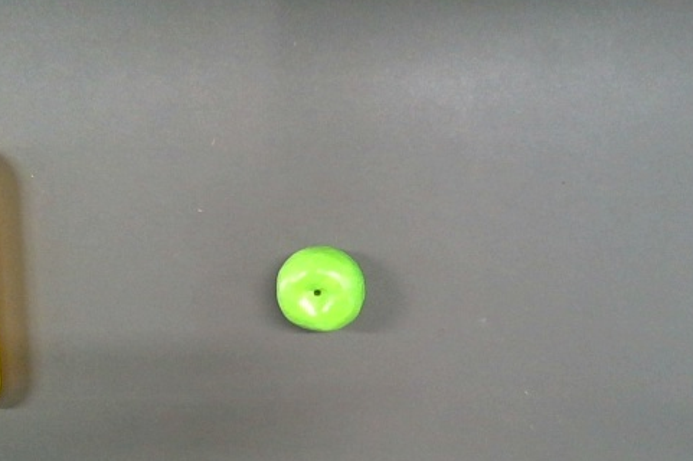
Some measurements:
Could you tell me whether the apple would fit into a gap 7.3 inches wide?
Yep.

